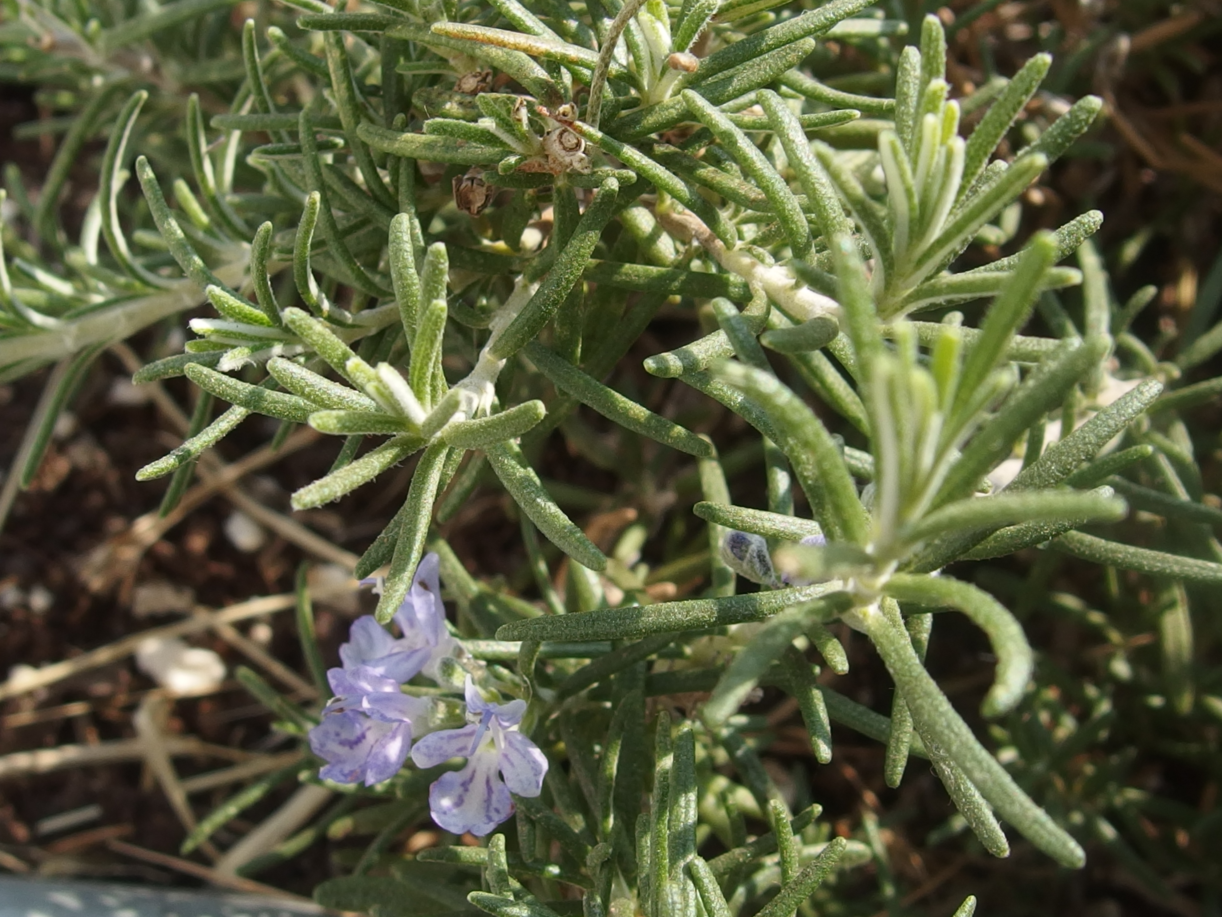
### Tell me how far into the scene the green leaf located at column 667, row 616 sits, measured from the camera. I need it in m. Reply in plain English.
Seen from the camera, the green leaf located at column 667, row 616 lies at a depth of 0.120 m.

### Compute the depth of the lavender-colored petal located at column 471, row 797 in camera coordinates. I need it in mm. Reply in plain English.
The camera is separated from the lavender-colored petal located at column 471, row 797 by 128 mm.

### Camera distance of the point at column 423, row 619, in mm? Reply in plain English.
The point at column 423, row 619 is at a depth of 132 mm.

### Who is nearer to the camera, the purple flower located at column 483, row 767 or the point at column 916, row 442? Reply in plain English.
When the purple flower located at column 483, row 767 and the point at column 916, row 442 are compared by distance to the camera, the closer is the point at column 916, row 442.

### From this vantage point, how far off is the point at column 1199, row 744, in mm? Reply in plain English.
The distance from the camera to the point at column 1199, row 744 is 180 mm.

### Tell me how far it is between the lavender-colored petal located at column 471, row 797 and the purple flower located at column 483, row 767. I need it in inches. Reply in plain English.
Between the lavender-colored petal located at column 471, row 797 and the purple flower located at column 483, row 767, the distance is 0.1 in.

